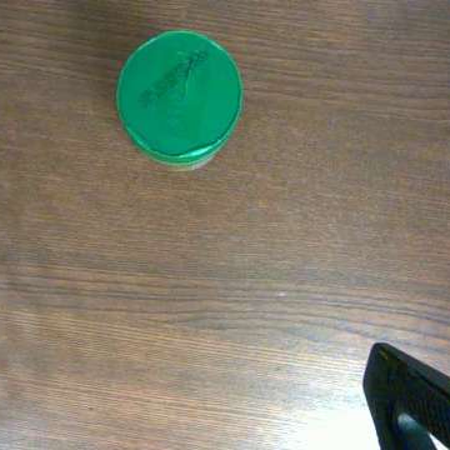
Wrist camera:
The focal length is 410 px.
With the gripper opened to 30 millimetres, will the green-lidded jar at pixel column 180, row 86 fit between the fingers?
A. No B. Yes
A
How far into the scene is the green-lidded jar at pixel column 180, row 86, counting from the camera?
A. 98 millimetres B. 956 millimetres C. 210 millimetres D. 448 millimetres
C
